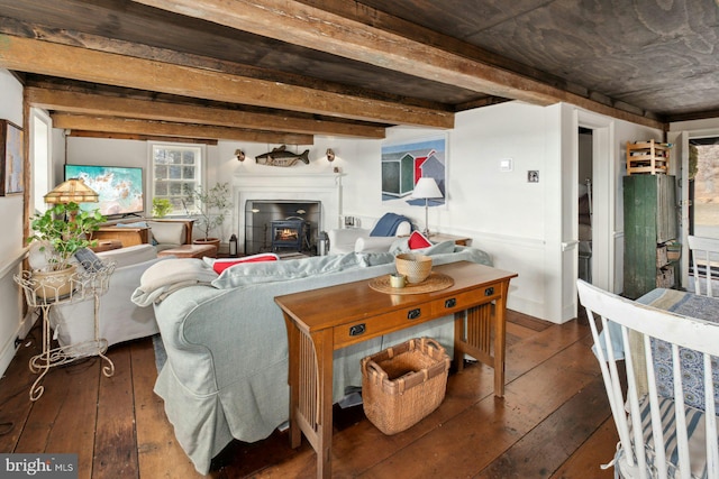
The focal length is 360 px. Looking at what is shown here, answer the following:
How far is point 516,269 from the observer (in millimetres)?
3701

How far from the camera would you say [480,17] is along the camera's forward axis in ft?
6.35

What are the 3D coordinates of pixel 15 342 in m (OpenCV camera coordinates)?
(-2.57, 0.77, 2.69)

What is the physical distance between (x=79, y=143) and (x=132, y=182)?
31.7 inches

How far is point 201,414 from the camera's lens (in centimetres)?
154

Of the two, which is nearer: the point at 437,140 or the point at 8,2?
the point at 8,2

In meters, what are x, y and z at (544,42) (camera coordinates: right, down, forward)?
(1.16, -1.24, 2.27)

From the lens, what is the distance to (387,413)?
69.4 inches

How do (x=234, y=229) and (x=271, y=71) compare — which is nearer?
(x=271, y=71)

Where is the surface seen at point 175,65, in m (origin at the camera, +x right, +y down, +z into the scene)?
(-1.30, -1.23, 2.56)

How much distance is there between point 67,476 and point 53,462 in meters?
0.14

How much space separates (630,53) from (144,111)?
406cm

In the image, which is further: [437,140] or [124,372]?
[437,140]

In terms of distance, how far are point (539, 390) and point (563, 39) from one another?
217 cm

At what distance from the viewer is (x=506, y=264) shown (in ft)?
12.4

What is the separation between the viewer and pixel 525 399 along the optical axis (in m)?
2.12

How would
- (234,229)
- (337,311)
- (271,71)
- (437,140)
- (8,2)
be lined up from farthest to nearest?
(234,229) → (437,140) → (271,71) → (8,2) → (337,311)

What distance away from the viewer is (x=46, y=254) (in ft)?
7.93

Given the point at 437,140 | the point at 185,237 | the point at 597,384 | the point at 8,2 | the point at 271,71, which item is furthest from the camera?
the point at 185,237

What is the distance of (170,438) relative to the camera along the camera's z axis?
5.83 feet

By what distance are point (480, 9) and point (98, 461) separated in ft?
9.23

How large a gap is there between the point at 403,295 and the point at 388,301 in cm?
11

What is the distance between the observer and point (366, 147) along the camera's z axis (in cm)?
564
